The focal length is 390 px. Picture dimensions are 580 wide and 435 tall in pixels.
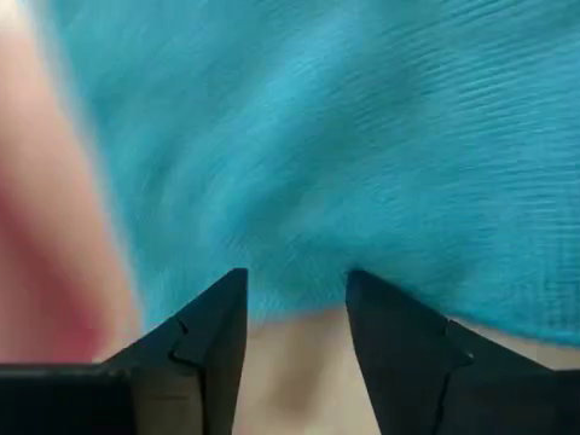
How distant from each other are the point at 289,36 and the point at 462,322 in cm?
8.5

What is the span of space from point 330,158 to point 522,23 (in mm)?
48

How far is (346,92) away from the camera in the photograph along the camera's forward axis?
93mm

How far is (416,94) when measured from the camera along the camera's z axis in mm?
90

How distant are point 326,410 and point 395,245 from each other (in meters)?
0.074

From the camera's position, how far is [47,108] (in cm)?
13.8

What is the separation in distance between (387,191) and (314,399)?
0.085m

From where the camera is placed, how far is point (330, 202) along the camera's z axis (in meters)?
0.105

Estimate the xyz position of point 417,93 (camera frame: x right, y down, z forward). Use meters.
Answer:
(0.028, -0.028, 0.089)

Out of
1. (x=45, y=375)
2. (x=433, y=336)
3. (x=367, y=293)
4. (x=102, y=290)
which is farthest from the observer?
(x=102, y=290)

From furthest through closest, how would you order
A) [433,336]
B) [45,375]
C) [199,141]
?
[199,141] → [433,336] → [45,375]

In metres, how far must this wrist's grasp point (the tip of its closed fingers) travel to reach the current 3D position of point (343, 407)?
0.055

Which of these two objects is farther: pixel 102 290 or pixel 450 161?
pixel 102 290

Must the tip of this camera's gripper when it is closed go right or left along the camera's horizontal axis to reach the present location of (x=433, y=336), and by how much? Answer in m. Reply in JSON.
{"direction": "right", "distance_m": 0.021}

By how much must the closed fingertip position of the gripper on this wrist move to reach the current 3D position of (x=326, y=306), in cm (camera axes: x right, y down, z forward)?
(0.7, 0.7, 1.1)

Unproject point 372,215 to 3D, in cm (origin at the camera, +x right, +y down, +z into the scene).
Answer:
(2.1, 0.0, 10.2)

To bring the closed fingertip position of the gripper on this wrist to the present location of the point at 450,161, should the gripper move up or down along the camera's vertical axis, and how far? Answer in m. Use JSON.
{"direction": "up", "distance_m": 0.033}

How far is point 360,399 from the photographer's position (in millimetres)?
132

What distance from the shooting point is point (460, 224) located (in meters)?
0.095

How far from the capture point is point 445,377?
6.1cm

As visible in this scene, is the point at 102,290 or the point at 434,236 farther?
the point at 102,290

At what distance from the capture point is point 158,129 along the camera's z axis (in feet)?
0.400

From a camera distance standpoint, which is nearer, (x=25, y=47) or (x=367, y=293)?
(x=367, y=293)

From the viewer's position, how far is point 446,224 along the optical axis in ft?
0.314

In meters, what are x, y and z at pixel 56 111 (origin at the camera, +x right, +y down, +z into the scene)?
(-0.084, -0.038, 0.136)

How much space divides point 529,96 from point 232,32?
71mm
